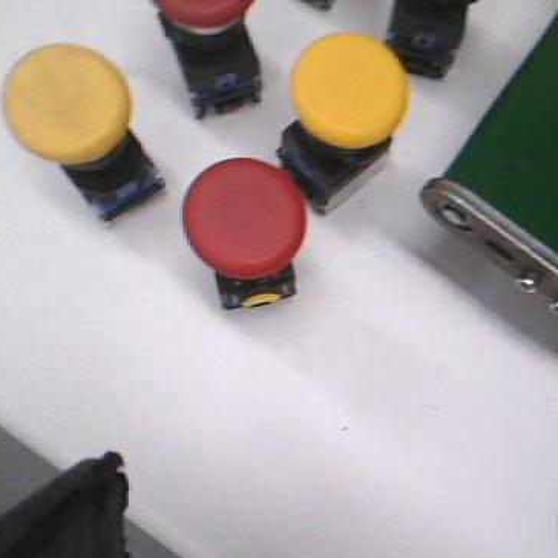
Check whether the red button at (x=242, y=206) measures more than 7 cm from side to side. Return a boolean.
false
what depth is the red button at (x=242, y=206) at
About 23.3 cm from the camera.
